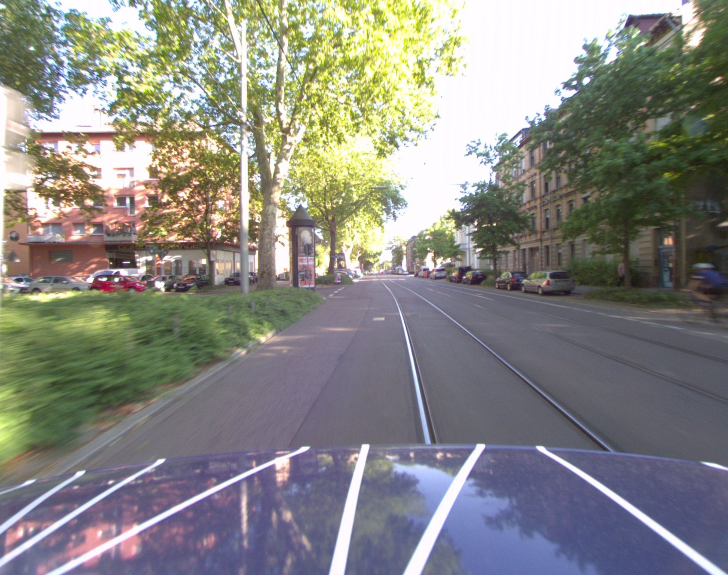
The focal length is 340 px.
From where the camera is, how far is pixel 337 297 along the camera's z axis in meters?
21.3

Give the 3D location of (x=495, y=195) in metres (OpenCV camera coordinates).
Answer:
(11.38, -8.00, 29.03)

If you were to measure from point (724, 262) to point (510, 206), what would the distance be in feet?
44.3

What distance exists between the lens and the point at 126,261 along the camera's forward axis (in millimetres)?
40739

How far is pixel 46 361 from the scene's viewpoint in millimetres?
4109

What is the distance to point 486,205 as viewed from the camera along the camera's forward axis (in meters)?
27.7

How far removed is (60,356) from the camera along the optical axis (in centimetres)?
363

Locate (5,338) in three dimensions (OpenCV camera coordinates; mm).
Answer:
(-4574, 639, 4413)

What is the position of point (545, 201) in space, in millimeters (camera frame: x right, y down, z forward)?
(17440, -8237, 32261)

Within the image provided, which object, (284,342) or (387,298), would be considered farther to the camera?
(387,298)

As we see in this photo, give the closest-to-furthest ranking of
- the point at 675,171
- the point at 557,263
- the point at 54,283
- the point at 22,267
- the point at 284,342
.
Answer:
the point at 284,342 → the point at 675,171 → the point at 54,283 → the point at 557,263 → the point at 22,267

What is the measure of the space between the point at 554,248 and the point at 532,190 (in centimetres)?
771

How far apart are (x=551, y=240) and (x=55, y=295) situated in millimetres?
37080

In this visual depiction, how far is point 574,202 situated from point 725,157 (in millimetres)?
18061

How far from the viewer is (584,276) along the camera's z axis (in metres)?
24.3

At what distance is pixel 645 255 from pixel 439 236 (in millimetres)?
39410

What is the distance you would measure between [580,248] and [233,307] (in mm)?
27679

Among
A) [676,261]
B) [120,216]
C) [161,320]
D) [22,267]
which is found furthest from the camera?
[22,267]

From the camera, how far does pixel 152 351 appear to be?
208 inches

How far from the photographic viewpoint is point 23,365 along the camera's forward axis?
3771 millimetres

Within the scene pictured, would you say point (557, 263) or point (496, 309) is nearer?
point (496, 309)

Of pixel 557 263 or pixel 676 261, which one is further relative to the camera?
pixel 557 263

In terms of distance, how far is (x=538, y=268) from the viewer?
35.0 metres
